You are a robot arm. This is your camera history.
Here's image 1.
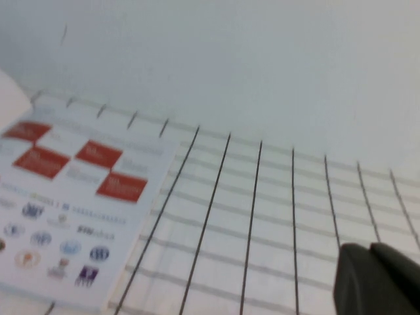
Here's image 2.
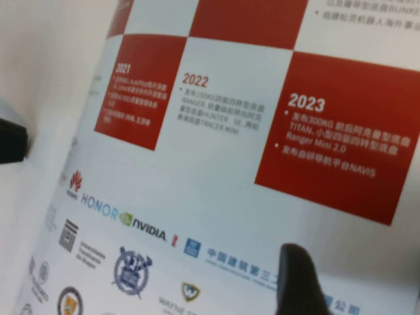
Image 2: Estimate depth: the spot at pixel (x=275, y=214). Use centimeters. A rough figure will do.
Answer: roughly 14 centimetres
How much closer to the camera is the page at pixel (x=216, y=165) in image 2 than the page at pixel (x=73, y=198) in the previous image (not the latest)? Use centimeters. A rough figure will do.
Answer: 25 centimetres
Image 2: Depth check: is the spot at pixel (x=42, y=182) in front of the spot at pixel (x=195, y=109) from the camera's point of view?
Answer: no
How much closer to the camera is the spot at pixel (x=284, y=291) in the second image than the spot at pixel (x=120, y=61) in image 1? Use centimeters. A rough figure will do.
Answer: 49 centimetres
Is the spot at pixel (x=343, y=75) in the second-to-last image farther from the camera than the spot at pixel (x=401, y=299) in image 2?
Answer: yes
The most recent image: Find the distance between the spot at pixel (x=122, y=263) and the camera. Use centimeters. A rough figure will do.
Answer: roughly 17 centimetres
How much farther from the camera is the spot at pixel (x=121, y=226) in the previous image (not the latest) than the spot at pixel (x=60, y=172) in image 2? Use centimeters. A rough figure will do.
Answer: 19 centimetres
